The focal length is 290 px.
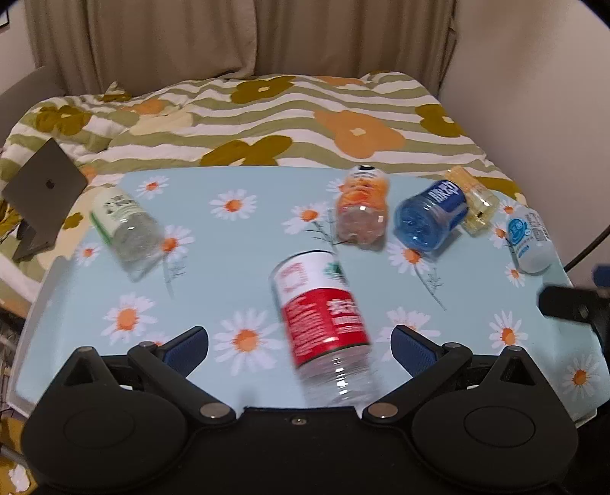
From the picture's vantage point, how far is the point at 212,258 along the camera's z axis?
30.1 cm

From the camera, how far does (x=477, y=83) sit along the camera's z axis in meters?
0.837

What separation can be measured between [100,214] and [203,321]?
178 mm

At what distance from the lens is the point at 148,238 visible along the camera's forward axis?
0.285 m

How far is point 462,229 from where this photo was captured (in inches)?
13.46

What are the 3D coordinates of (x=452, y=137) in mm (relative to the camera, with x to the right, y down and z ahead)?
(525, -433, 797)

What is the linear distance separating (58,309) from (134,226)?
5.56 inches

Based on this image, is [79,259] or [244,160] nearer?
[79,259]

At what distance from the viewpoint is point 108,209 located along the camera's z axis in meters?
0.263

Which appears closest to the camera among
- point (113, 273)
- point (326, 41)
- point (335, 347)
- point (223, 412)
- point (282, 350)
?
point (223, 412)

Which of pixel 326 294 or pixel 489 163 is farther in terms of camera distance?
pixel 489 163

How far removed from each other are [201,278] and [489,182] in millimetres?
645

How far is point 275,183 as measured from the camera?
1.236 feet

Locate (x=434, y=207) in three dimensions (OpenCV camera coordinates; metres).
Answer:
(0.143, -0.061, 0.273)

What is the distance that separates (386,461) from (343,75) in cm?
156.8

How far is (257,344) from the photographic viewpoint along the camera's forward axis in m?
0.249

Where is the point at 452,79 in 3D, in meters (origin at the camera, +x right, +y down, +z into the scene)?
(0.738, -0.886, 0.999)

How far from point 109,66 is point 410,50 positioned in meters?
1.597

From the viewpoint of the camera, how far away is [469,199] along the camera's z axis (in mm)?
311

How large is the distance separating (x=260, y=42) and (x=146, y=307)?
131.2 centimetres

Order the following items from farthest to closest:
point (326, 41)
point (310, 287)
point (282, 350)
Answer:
point (326, 41), point (282, 350), point (310, 287)

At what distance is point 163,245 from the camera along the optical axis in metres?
0.310

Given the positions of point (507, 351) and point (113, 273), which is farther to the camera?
point (113, 273)
